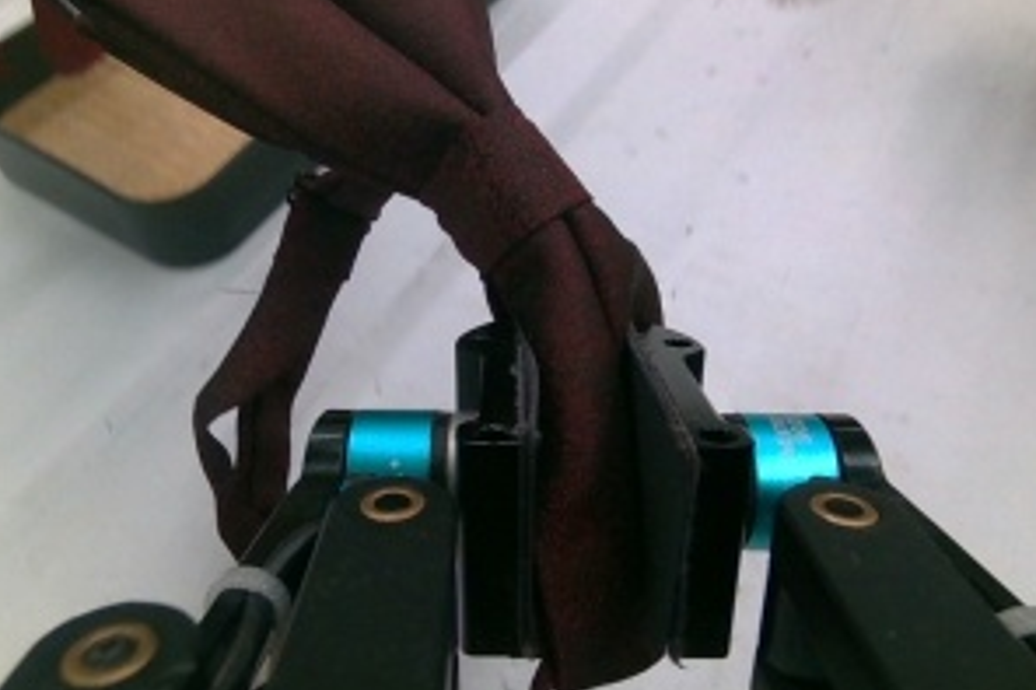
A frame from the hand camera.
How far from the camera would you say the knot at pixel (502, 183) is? 3.3 inches
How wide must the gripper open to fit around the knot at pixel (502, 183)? 0.6 inches
